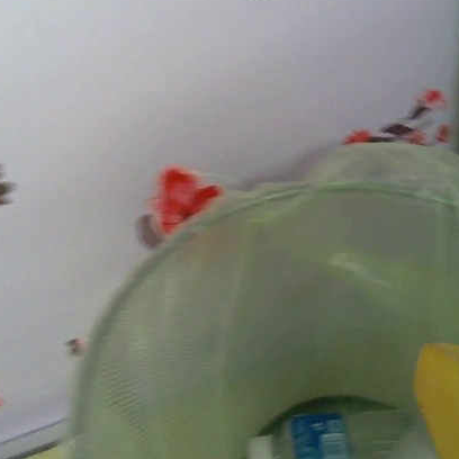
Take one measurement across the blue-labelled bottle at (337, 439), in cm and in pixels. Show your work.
True size ≈ 13.4 cm
Edge pixels: (252, 439), (399, 439)
Apparent size = 399 − 252 = 147 px
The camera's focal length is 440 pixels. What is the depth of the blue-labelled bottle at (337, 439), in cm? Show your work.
Depth = focal length × true size / apparent size = 440 × 13.4 / 147 = 40.1 cm
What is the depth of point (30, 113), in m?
0.335
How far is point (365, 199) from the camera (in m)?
0.289
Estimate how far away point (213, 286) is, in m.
0.318
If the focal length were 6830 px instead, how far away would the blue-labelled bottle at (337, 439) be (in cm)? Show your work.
Depth = focal length × true size / apparent size = 6830 × 13.4 / 147 = 622.6 cm
